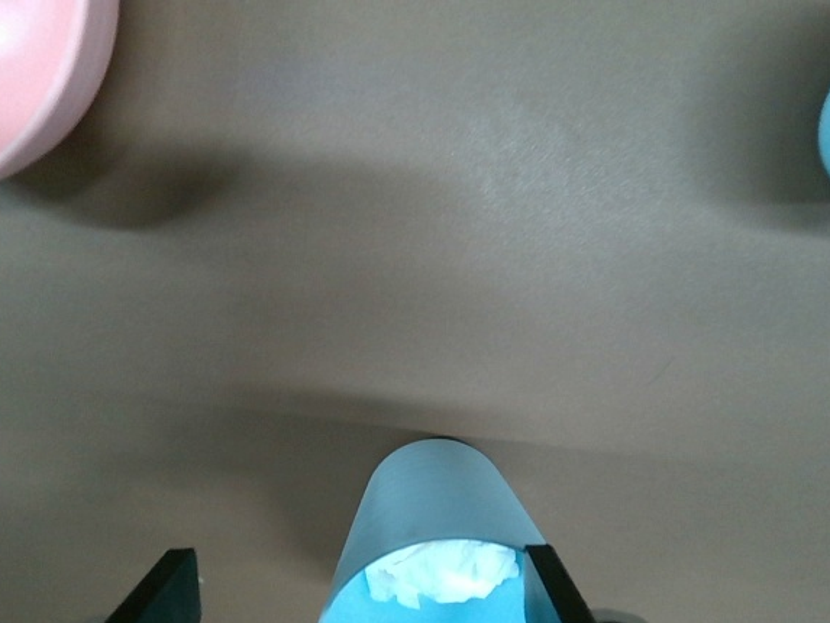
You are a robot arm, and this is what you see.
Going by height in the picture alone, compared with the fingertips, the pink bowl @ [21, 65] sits higher.
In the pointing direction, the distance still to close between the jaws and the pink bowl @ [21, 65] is 2.7cm.
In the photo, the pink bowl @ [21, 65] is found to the left of the gripper.
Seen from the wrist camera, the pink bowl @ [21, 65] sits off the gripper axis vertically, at 14.6cm up.
